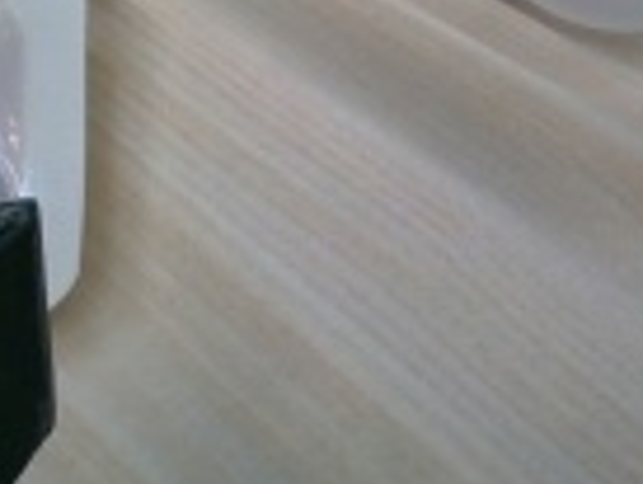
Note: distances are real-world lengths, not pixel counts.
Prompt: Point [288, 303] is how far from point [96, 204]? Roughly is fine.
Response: 3 centimetres

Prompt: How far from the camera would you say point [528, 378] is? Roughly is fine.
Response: 14 centimetres

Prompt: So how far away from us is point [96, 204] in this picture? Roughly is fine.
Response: 16 centimetres

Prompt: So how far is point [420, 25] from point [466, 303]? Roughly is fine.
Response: 5 centimetres

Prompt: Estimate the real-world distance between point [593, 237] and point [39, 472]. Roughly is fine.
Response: 8 centimetres

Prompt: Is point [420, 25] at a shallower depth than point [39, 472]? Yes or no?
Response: No

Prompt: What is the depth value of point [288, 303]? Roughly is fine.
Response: 15 centimetres

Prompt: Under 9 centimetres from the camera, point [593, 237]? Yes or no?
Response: No

